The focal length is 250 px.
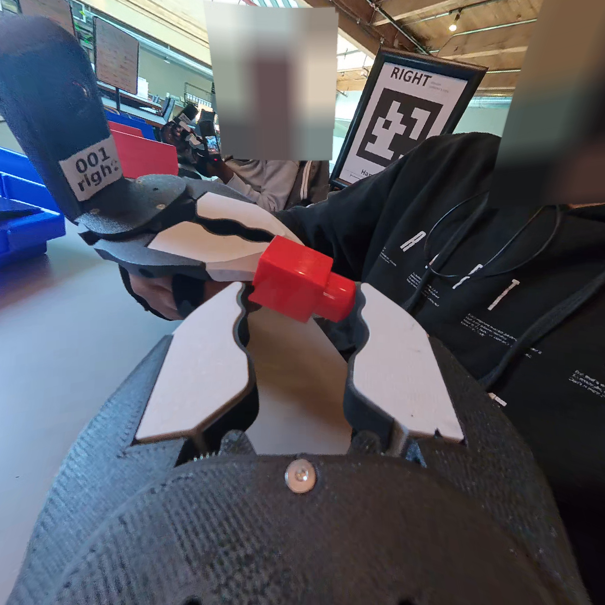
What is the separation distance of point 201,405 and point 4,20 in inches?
7.03

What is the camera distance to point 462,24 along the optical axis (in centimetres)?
391.3

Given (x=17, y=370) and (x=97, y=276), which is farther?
(x=97, y=276)

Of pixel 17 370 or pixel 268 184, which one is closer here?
pixel 17 370

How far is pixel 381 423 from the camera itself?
0.066 metres

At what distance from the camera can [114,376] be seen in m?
0.203

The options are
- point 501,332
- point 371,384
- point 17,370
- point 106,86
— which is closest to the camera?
point 371,384

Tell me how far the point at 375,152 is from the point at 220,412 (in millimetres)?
757

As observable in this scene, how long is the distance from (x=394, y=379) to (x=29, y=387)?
0.799ft

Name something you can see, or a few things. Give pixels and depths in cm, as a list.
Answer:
- red plastic block (294,278): 13.2 cm
- grey table (65,343): 21.3 cm
- black hoodie (458,262): 26.9 cm
- red bin (144,153): 65.4 cm

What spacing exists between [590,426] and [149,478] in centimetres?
27.4

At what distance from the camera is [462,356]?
0.801 ft

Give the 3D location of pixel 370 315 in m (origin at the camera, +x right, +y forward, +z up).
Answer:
(0.027, 0.101, -0.005)

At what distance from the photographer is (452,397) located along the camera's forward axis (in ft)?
0.230

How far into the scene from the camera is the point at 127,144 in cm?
61.8

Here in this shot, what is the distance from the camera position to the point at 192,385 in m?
0.072

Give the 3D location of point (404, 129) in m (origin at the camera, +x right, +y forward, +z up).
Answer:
(0.247, 0.614, 0.418)

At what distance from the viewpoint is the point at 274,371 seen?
261 mm
